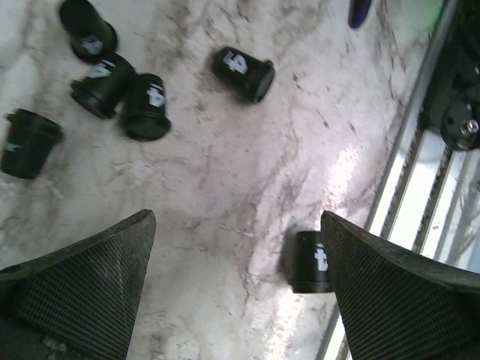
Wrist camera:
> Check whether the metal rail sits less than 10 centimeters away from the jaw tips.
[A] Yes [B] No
[B] No
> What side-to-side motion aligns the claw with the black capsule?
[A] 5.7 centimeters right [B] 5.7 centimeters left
[A] 5.7 centimeters right
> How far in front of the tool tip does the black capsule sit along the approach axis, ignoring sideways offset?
0.6 centimeters.
